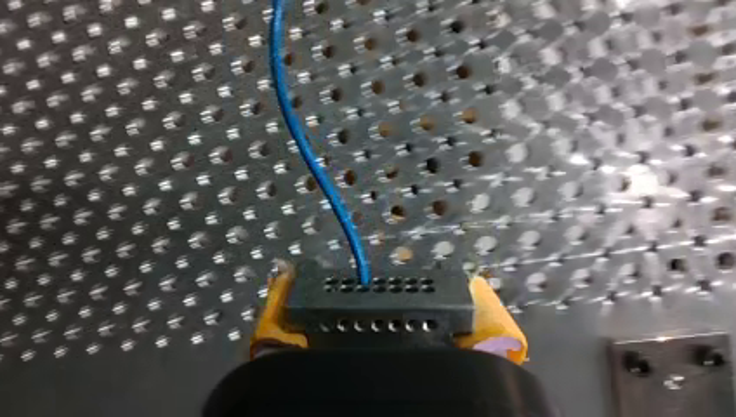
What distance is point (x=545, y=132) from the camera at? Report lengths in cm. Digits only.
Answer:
23.3
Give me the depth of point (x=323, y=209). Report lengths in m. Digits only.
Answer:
0.251
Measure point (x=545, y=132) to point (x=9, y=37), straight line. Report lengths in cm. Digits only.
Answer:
26.8
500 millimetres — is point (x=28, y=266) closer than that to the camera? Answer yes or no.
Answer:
yes
